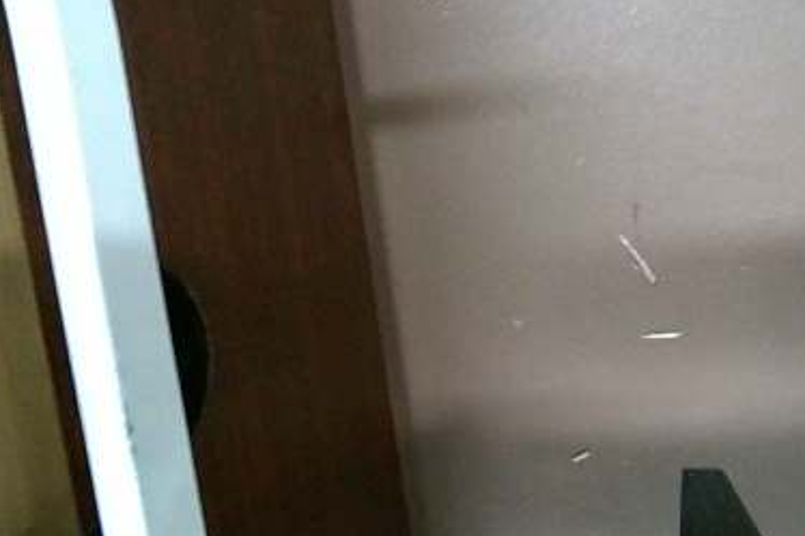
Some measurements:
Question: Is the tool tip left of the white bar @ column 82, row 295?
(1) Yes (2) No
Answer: 2

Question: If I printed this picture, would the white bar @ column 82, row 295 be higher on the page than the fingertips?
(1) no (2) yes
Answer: 2

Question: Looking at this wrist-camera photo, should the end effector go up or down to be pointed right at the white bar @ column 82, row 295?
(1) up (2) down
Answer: 1

